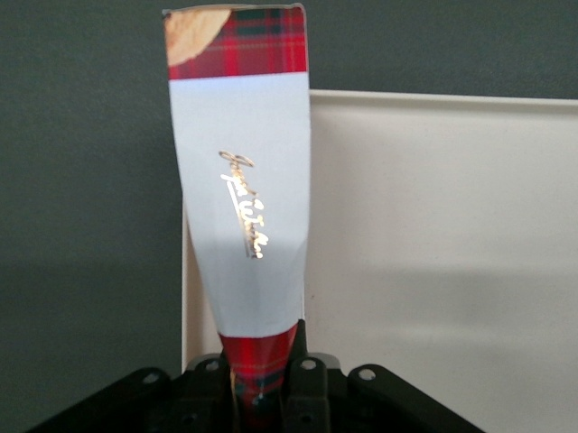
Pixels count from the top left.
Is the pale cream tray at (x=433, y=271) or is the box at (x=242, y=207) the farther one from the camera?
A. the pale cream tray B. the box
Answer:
A
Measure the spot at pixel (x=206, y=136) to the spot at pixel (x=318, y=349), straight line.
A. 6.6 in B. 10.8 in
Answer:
A
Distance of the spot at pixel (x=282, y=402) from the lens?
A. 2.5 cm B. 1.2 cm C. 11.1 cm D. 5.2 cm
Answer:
C
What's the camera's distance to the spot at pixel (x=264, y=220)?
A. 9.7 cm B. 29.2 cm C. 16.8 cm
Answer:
A
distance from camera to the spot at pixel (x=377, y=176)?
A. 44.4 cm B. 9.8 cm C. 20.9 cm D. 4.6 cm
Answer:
C
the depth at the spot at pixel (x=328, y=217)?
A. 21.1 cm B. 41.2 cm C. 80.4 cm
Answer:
A
